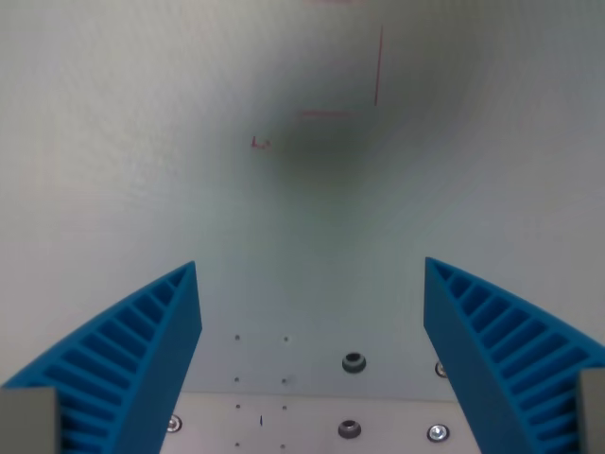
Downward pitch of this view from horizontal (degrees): 71 deg
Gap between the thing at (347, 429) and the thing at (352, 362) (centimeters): 4.1 centimeters
